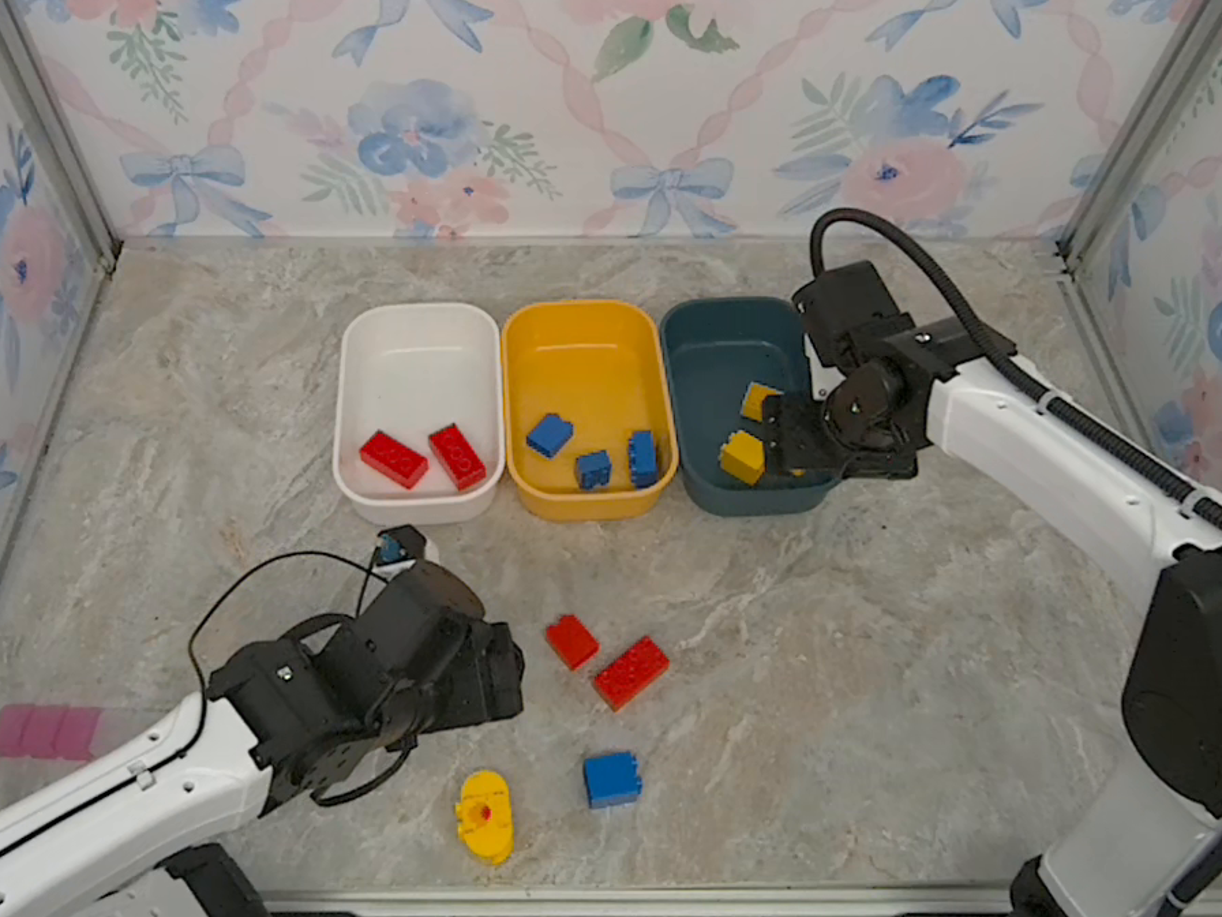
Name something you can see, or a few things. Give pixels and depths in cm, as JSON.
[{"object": "yellow plastic container", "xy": [589, 411], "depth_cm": 106.2}, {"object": "blue lego brick", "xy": [554, 431], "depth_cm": 104.9}, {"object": "blue lego brick", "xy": [614, 779], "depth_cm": 84.3}, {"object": "small red lego brick", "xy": [574, 644], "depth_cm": 91.3}]
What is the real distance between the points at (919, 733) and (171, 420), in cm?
78.3
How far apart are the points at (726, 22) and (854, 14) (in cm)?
13.0
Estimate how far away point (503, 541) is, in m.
0.987
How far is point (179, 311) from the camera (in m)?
1.171
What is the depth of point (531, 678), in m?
0.902
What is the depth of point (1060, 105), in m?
1.120
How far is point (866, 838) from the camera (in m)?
0.817
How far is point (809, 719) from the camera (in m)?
0.879
